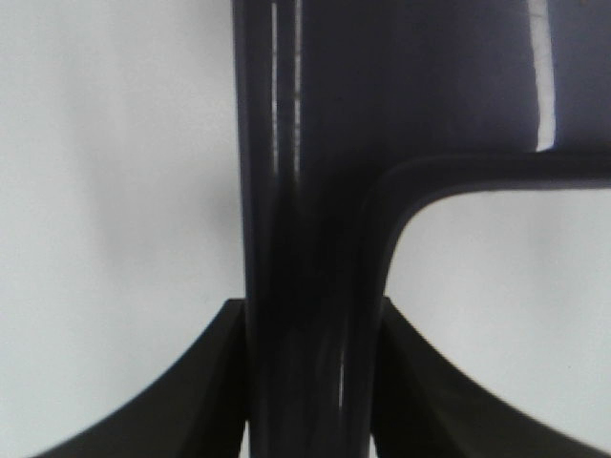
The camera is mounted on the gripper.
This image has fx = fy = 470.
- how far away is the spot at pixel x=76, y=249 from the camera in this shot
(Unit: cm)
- about 17.6 cm
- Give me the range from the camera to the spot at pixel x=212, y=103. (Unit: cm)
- about 16.4 cm
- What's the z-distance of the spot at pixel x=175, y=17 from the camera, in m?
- about 0.156 m
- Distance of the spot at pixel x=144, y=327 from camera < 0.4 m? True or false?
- true
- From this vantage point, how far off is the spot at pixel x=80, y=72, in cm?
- about 15.9 cm
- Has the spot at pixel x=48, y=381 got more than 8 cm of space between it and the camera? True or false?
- true
